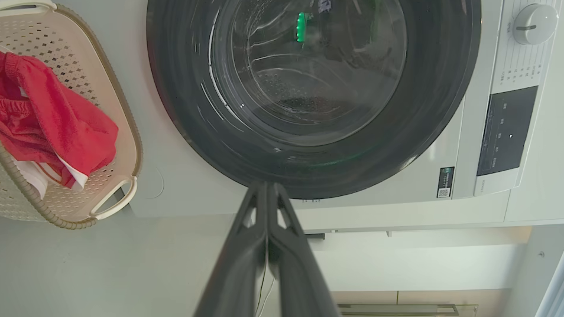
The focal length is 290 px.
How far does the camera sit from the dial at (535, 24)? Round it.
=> 40 cm.
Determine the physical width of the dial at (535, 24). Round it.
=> 6 cm.
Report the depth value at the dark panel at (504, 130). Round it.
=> 47 cm.
